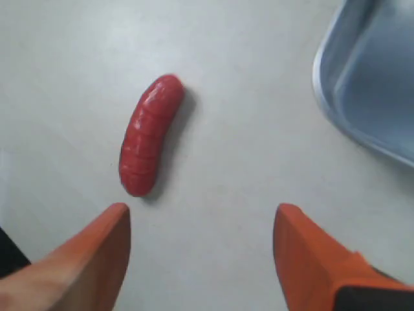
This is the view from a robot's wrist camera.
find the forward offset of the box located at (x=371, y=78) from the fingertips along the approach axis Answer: around 113 millimetres
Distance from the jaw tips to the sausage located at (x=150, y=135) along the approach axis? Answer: around 118 millimetres
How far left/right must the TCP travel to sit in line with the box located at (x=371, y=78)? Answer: 112 millimetres to the right
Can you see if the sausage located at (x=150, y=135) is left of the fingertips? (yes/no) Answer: yes
